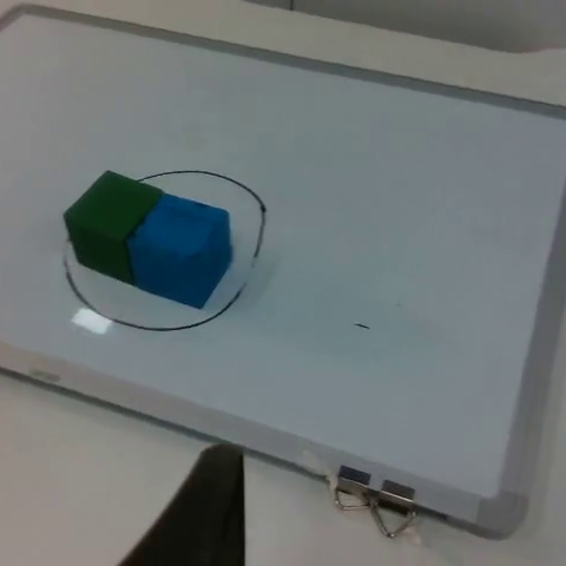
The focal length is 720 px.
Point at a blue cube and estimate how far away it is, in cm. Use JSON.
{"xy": [179, 247], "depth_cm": 45.2}
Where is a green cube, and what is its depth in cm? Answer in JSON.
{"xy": [117, 203], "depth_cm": 47.9}
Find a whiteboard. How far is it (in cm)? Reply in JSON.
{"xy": [376, 348], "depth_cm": 45.9}
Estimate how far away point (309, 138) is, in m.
0.598
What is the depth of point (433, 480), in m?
0.401
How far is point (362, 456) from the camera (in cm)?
41.1
